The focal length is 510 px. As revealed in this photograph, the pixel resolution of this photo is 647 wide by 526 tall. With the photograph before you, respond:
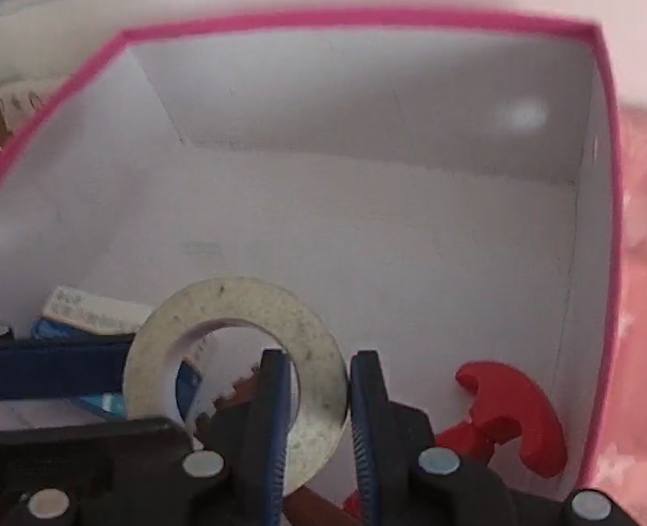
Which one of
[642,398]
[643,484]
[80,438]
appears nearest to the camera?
[80,438]

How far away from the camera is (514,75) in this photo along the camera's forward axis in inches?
8.68

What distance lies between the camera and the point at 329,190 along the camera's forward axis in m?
0.305

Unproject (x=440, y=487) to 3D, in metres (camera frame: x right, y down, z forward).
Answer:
(0.019, 0.037, 0.075)

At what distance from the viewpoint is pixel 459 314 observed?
0.764ft

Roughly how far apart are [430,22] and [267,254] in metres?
0.153

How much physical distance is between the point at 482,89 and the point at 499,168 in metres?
0.054

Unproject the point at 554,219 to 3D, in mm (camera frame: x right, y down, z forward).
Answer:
(124, -22, 249)

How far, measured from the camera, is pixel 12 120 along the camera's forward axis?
0.464 m

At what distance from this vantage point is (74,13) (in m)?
0.365

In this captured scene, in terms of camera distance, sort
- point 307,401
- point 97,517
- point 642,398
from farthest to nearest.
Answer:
point 642,398, point 307,401, point 97,517

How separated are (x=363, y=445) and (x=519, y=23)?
0.196 m

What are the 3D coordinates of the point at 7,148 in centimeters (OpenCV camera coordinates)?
(-17.9, -6.3, 24.0)

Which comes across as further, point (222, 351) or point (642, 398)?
point (222, 351)

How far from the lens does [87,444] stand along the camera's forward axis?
0.299ft

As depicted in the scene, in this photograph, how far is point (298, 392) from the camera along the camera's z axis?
0.120 meters

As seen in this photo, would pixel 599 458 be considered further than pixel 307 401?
Yes

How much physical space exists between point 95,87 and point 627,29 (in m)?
0.313

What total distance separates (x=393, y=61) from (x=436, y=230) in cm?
9.3

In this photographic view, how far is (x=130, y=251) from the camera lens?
1.029 ft

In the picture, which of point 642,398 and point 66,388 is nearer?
point 66,388

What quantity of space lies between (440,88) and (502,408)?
0.543ft

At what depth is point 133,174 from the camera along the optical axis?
1.096 feet
